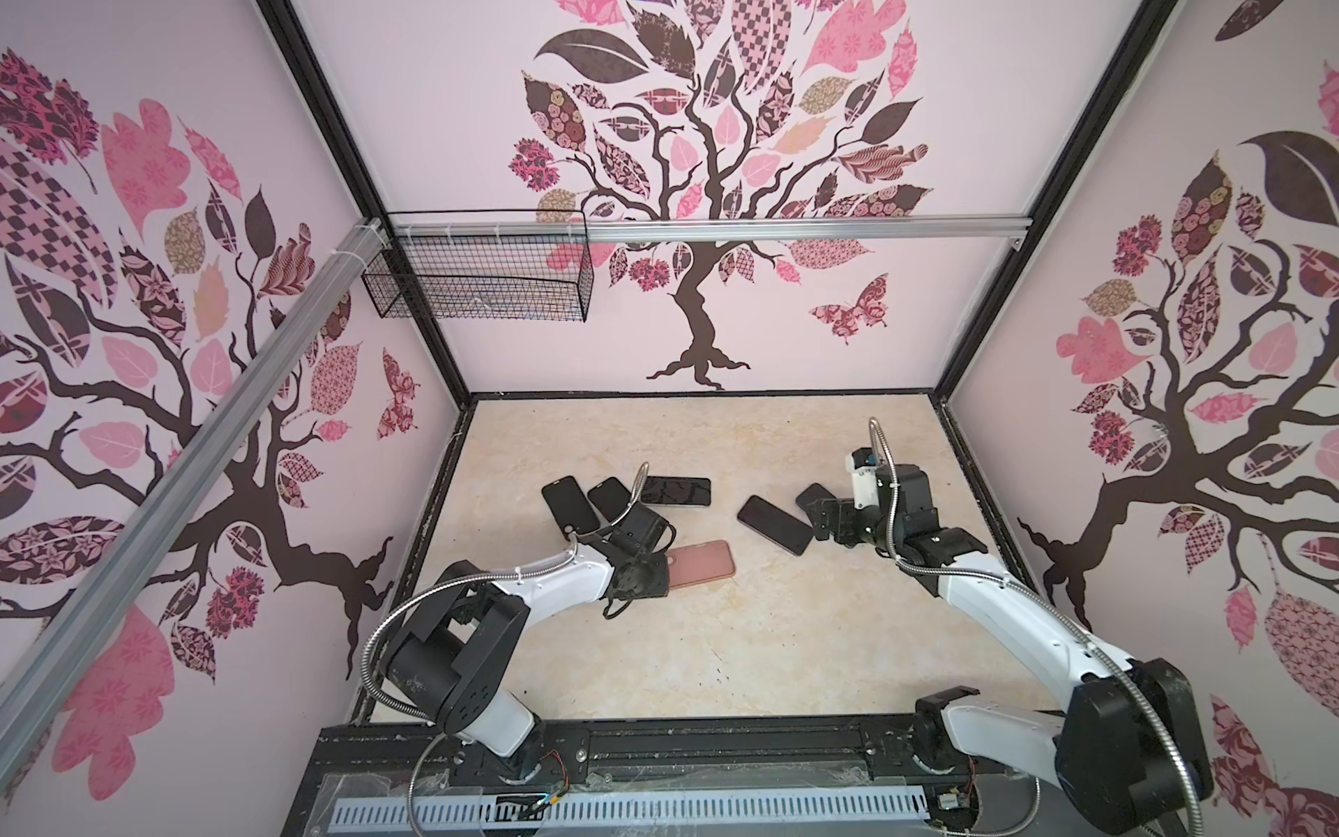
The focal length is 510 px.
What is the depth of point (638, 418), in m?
1.200
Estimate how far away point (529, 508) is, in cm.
103.4
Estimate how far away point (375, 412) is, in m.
0.957
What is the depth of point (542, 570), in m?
0.551
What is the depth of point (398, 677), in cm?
45.6
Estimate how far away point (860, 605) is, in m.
0.912
